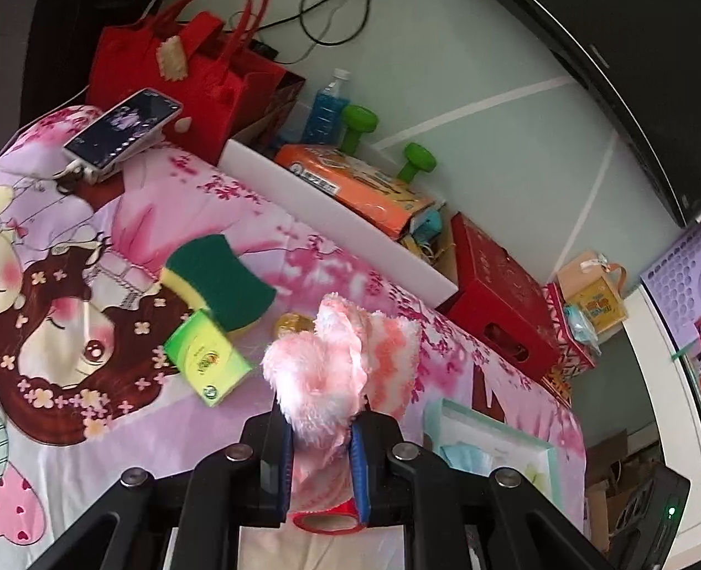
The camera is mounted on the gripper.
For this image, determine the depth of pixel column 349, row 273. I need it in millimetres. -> 447 mm
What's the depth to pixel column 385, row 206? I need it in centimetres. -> 47.6 cm
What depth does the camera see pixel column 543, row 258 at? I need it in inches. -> 31.7 in
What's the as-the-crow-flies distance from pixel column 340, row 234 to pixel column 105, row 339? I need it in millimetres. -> 345 mm
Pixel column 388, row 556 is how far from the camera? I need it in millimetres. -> 239 mm
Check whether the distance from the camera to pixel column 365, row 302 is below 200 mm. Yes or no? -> No
